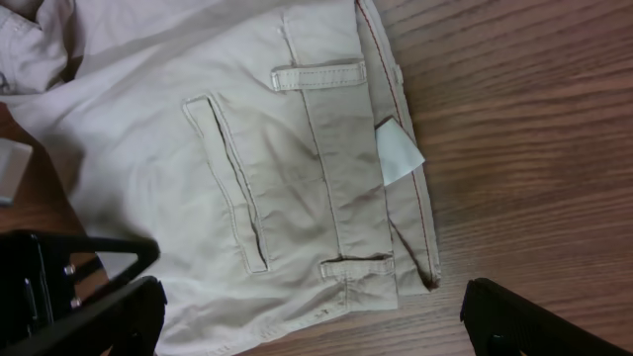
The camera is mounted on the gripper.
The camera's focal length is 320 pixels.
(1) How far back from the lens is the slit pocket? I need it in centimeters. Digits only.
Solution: 25.2
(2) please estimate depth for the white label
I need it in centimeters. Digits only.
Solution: 22.0
